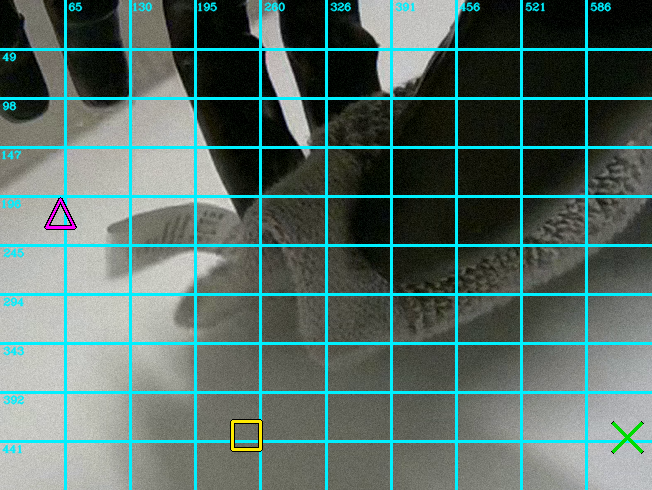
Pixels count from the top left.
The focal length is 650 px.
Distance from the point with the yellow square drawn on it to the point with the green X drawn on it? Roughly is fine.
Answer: 4 inches.
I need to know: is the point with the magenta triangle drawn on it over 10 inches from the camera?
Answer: Yes.
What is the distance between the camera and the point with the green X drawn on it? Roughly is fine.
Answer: 6 inches.
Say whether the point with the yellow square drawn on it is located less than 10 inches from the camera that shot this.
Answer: Yes.
